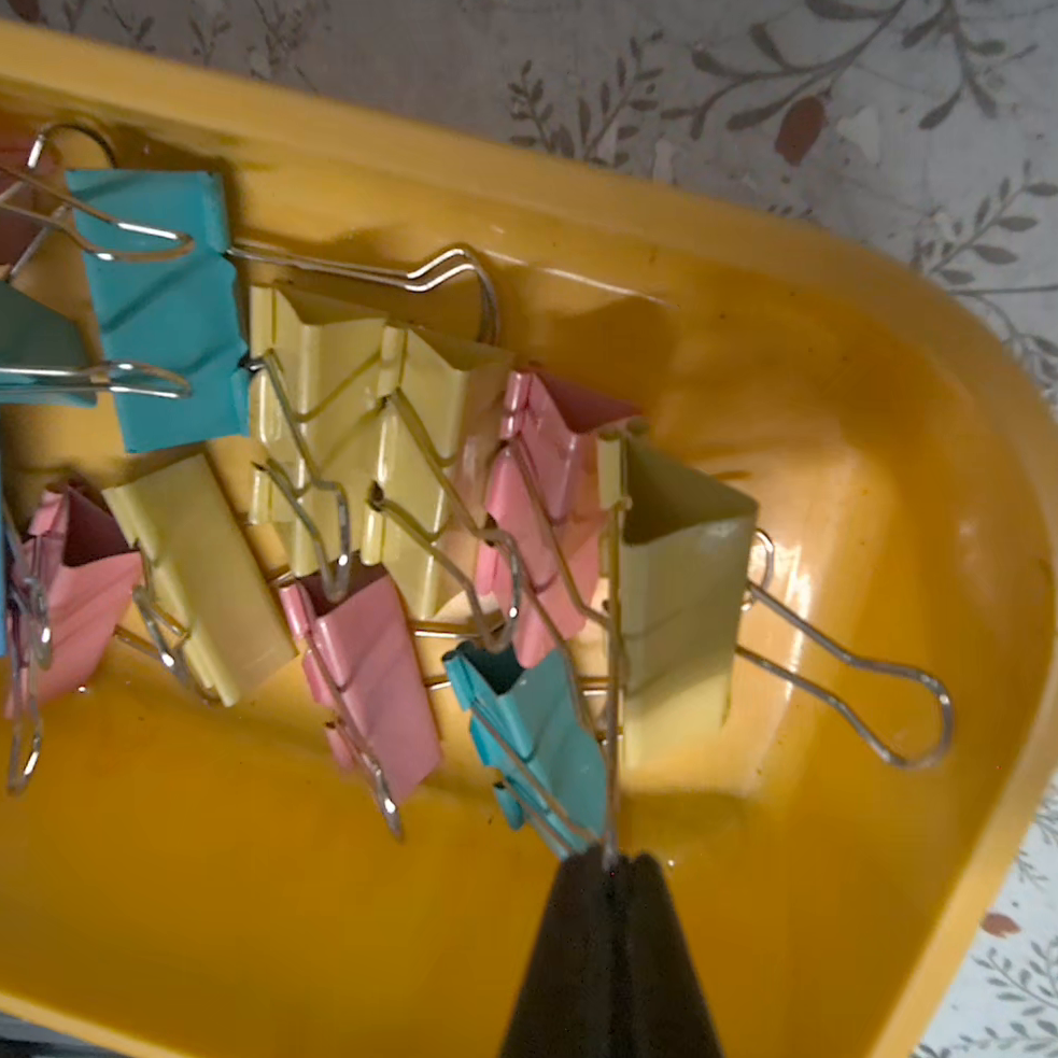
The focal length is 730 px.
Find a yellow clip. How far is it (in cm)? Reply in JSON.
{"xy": [171, 509], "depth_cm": 15.7}
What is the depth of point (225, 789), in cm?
18.1
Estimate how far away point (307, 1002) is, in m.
0.148
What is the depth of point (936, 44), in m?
0.126
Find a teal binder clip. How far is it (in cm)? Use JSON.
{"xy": [531, 738], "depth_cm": 15.4}
